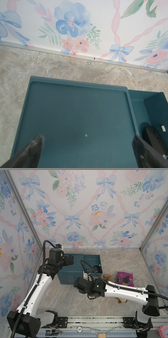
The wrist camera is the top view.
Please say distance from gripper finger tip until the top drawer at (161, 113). The straight-line distance between the gripper tips and the top drawer at (161, 113) is 27.2 centimeters.
